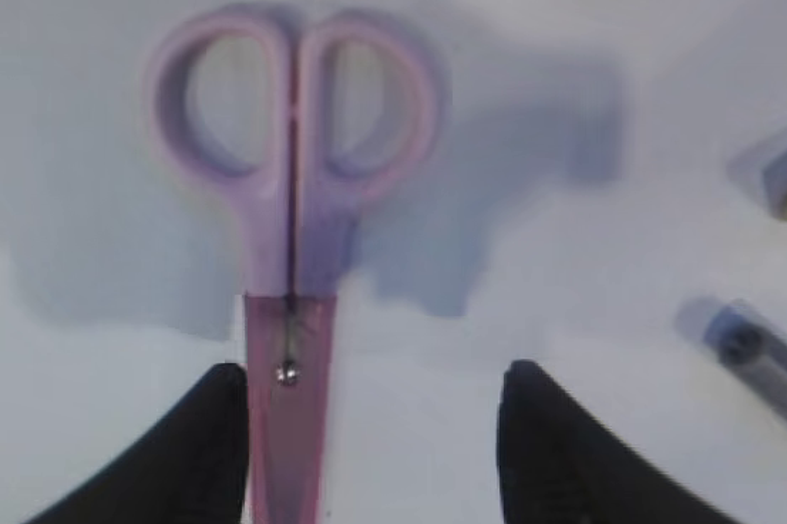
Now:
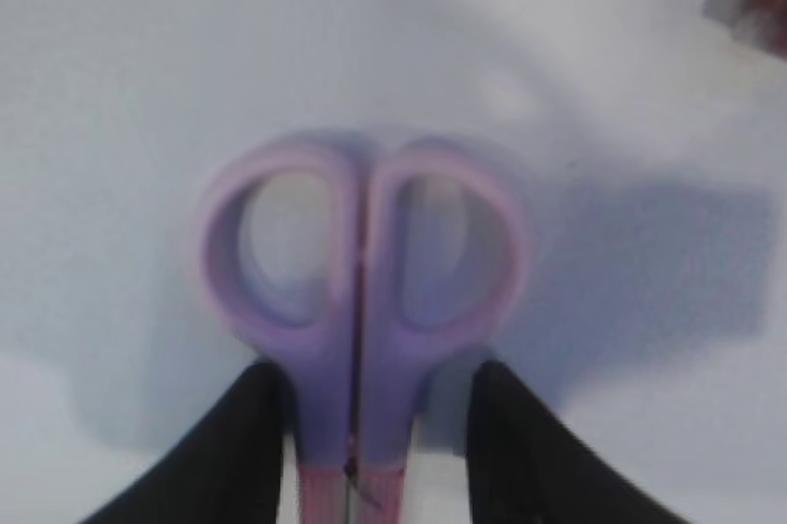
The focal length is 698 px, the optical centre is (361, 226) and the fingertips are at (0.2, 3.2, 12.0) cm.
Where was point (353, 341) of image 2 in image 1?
[289, 187]
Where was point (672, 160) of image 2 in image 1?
[542, 34]
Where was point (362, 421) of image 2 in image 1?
[299, 258]
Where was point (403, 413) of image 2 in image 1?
[333, 249]
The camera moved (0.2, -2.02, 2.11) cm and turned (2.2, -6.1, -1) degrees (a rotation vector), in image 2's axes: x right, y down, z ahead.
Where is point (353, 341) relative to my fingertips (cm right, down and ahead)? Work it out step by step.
In image 1: (289, 187)
Lens distortion: small
With the camera's turn undone = (289, 187) rotated by (-2.2, 6.1, 1) degrees = (364, 213)
Shift in y = 213 - 341 = -128 px
Pixels from centre = 213 - 226 = -13 px
Depth = (focal length * move down - pixels from centre * move ahead) / shift = (698 * (-2.02) - (-13) * 2.11) / (-128) = (-1409.96 - (-27.43)) / (-128) = -1382.53 / (-128) = 10.8 cm
Right of the camera = (x - centre x) * depth / focal length = (353 - 361) * 10.8 / 698 = -0.1 cm
Down from the camera = (y - centre y) * depth / focal length = (341 - 226) * 10.8 / 698 = 1.8 cm
Offset = (right, down, depth) - fingertips = (-0.1, 1.8, 10.8) - (0.2, 3.2, 12.0) = (-0.3, -1.4, -1.2) cm
Would closing now pinch that exact spot? maybe
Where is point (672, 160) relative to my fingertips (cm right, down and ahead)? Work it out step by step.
In image 1: (542, 34)
Lens distortion: small
With the camera's turn undone = (542, 34) rotated by (-2.2, 6.1, 1) degrees = (625, 60)
Shift in y = 60 - 160 = -100 px
Pixels from centre = 60 - 226 = -166 px
Depth = (focal length * move down - pixels from centre * move ahead) / shift = (698 * (-2.02) - (-166) * 2.11) / (-100) = (-1409.96 - (-350.26)) / (-100) = -1059.7 / (-100) = 10.6 cm
Right of the camera = (x - centre x) * depth / focal length = (672 - 361) * 10.6 / 698 = 4.7 cm
Down from the camera = (y - centre y) * depth / focal length = (160 - 226) * 10.6 / 698 = -1.0 cm
Offset = (right, down, depth) - fingertips = (4.7, -1.0, 10.6) - (0.2, 3.2, 12.0) = (4.5, -4.2, -1.4) cm
Would closing now pinch that exact spot? no
